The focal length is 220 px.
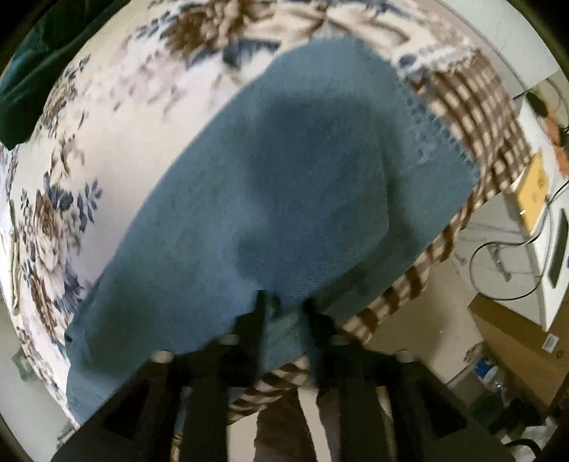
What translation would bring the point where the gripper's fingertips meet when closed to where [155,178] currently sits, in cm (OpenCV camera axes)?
(-14.5, -10.7, 8.1)

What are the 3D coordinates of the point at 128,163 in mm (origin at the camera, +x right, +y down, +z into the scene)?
(-196, -98, 214)

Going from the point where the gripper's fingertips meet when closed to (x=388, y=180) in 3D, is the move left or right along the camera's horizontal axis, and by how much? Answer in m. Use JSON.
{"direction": "right", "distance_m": 0.052}

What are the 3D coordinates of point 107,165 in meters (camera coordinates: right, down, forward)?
(-0.245, -0.105, 0.218)

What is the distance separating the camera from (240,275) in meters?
0.121

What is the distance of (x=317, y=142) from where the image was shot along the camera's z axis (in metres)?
0.099

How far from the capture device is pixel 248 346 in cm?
7.2

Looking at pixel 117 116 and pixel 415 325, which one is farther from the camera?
pixel 415 325

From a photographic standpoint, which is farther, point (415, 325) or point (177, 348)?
point (415, 325)

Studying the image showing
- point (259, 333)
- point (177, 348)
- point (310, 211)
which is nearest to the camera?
point (259, 333)

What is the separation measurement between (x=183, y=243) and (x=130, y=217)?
0.520 ft

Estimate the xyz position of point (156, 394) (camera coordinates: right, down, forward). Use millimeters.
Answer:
(-35, 43, 42)

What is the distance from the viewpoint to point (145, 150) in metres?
0.209

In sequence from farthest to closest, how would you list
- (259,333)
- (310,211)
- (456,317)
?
(456,317), (310,211), (259,333)

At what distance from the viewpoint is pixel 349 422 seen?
36 millimetres

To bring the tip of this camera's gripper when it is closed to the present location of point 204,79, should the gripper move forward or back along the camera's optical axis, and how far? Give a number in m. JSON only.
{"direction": "forward", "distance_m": 0.062}

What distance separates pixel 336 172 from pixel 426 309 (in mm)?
544

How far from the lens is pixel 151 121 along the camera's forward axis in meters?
0.203

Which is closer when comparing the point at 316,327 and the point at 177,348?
the point at 316,327

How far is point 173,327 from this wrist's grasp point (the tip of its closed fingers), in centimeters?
8.2

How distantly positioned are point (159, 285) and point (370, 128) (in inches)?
6.28

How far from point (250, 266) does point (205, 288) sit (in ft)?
0.114

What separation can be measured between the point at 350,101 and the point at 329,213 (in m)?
0.061

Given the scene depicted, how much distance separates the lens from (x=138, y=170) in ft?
0.701

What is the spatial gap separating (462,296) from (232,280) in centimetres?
64.2

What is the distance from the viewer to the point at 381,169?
9.7 centimetres

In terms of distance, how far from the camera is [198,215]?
0.123 m
